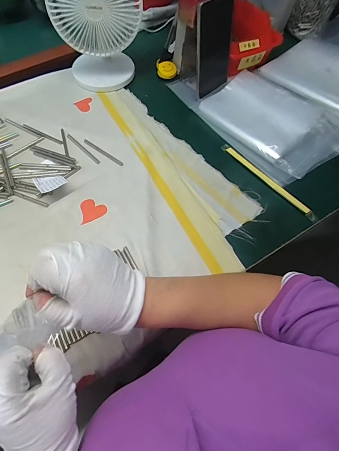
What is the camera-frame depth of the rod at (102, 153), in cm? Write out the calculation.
Edges: (83, 140), (123, 165)
Real span parallel to the image plane ≈ 8.5 cm
Span in the image = √((123 − 83)² + (165 − 140)²) = 47 px
Focal length ≈ 290 px
Distance = focal length × real span ÷ span in the image = 290 × 8.5 ÷ 47 = 52.4 cm
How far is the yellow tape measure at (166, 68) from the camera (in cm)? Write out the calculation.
Edges: (156, 69), (177, 69)
Real span parallel to the image plane ≈ 4.7 cm
Span in the image = 177 − 156 = 21 px
Distance = focal length × real span ÷ span in the image = 290 × 4.7 ÷ 21 = 64.9 cm
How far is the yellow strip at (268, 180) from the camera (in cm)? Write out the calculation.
Edges: (225, 147), (312, 215)
Real span parallel to the image plane ≈ 19.2 cm
Span in the image = √((312 − 225)² + (215 − 147)²) = 110 px
Distance = focal length × real span ÷ span in the image = 290 × 19.2 ÷ 110 = 50.6 cm
